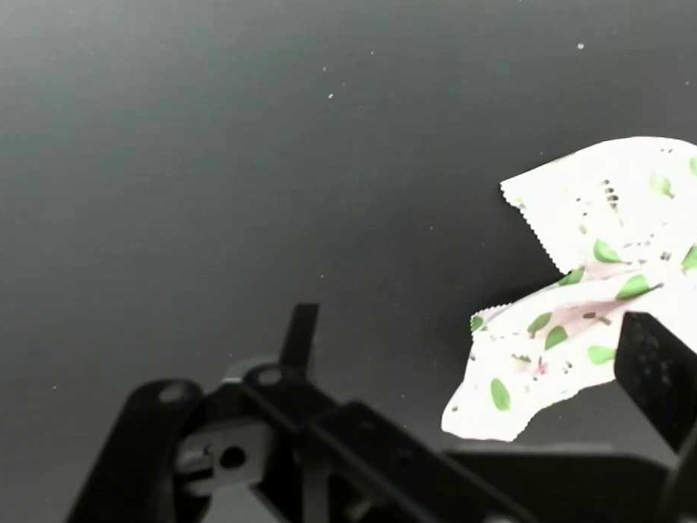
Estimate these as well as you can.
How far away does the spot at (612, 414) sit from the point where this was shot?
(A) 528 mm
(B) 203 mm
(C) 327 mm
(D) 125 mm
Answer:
C
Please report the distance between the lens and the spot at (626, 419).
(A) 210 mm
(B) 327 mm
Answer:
B
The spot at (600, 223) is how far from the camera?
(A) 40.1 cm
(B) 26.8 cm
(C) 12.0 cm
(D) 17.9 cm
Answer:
B
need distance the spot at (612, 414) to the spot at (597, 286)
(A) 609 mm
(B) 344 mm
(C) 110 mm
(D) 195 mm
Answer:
C
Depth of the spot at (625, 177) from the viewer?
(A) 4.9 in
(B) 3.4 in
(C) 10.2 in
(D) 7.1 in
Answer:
C
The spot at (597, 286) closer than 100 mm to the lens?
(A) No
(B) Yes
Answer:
A
